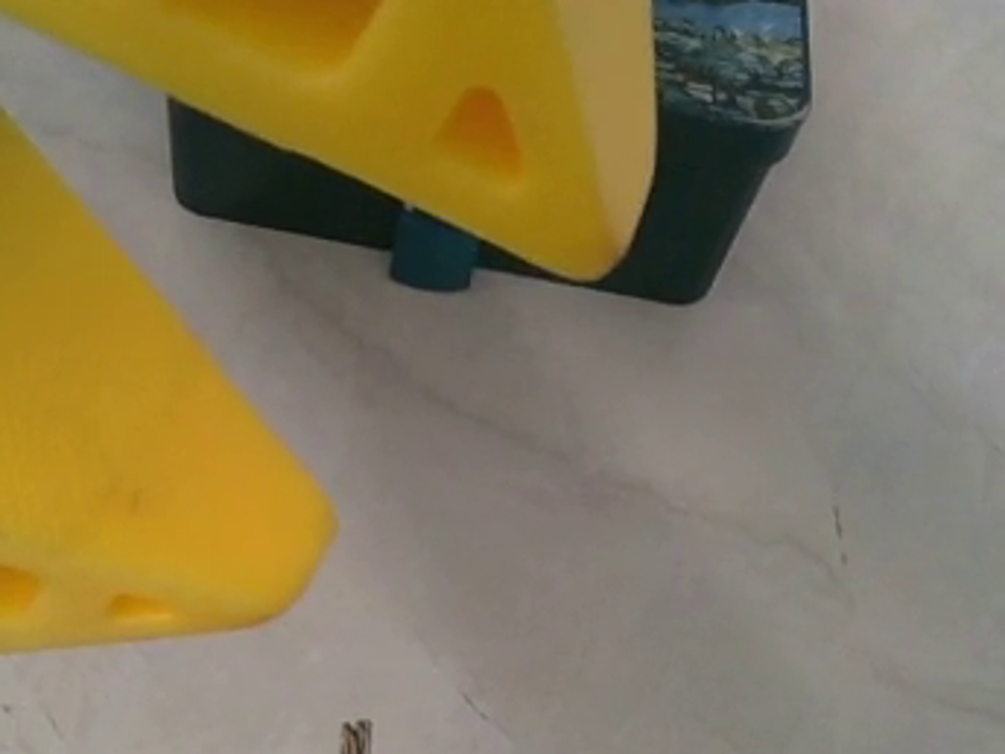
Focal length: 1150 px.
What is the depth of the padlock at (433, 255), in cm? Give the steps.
Real size ≈ 2.5 cm
Edges: (392, 240), (471, 270)
Size in pixels = √((471 − 392)² + (270 − 240)²) = 85 px
Distance = focal length × real size / size in pixels = 1150 × 2.5 / 85 = 33.8 cm
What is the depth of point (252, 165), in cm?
33.4
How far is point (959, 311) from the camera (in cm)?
35.4
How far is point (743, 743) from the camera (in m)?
0.28
